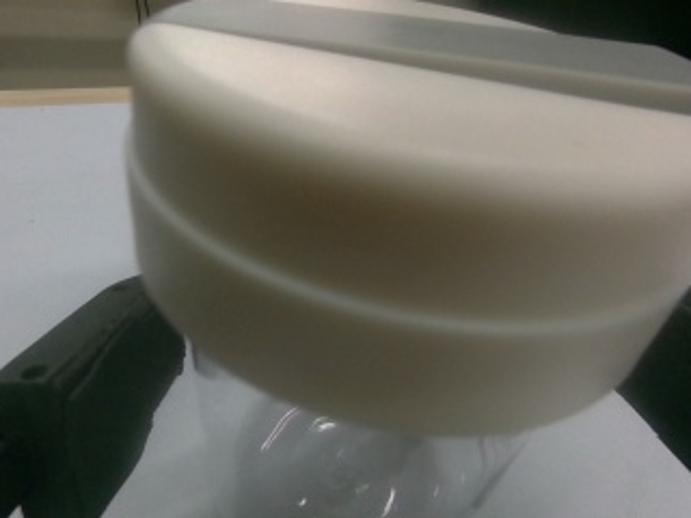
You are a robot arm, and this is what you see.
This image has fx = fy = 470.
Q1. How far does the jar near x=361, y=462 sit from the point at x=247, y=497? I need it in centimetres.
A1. 3.1 cm

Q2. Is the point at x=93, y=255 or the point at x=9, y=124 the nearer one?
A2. the point at x=93, y=255

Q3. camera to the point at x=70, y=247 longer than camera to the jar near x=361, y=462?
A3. yes

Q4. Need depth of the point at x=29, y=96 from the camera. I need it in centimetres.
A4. 36.3 cm

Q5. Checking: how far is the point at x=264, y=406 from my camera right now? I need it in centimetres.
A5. 14.0 cm

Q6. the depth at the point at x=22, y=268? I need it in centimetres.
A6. 18.2 cm

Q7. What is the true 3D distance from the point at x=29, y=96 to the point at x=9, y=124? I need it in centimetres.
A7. 11.1 cm

